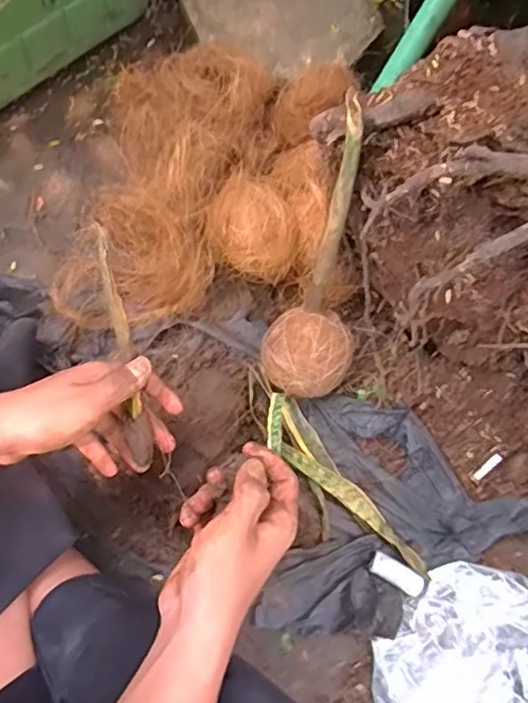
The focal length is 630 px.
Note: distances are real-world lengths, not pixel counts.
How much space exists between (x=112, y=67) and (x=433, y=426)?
55.7 centimetres

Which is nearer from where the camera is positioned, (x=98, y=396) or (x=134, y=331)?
(x=98, y=396)

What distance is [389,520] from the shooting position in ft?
2.08

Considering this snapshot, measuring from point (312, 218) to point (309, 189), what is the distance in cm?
2.7

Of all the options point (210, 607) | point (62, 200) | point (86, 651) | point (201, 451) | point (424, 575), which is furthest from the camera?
point (62, 200)

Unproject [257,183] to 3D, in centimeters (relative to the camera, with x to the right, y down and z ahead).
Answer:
(-0.8, -15.7, 58.7)

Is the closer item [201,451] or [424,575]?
[201,451]

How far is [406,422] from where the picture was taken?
63.8 cm

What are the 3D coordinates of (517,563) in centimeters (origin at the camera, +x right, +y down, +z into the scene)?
(24.6, 20.9, 64.3)

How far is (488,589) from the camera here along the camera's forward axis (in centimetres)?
62.1

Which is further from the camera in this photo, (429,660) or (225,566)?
(429,660)

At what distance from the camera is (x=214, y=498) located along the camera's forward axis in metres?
0.44

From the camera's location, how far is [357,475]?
0.64 m

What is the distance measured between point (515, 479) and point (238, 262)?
34.9 centimetres

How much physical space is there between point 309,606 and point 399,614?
82mm

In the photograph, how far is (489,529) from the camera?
632 millimetres

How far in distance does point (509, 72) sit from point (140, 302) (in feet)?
1.23

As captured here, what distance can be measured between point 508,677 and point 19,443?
1.639 feet

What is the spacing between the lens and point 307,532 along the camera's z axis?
0.60 metres

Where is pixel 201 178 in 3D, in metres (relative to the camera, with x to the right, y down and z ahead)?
(-0.060, -0.161, 0.578)

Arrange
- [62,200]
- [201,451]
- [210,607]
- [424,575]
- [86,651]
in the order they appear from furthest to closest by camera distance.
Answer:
[62,200] → [424,575] → [201,451] → [86,651] → [210,607]

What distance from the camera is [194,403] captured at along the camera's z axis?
0.61m

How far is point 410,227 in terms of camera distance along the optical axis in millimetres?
538
